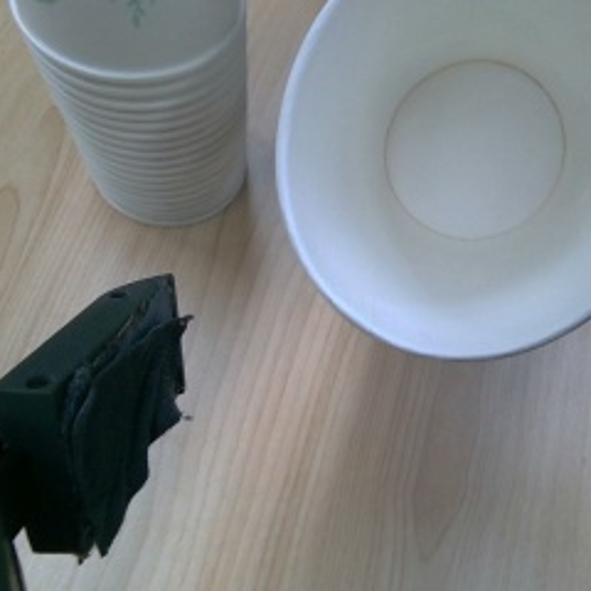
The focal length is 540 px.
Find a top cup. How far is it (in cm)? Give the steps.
Location: (134, 43)
Opposite edges: (28, 41), (217, 41)
Size in the image = 217 - 28 = 189 px
True size: about 5.5 cm
Depth = focal length * true size / size in the image = 540 * 5.5 / 189 = 15.7 cm
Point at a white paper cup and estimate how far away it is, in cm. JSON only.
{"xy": [488, 134], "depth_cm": 14.0}
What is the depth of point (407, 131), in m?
0.14
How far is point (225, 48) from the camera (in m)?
0.17
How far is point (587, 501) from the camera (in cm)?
23.3
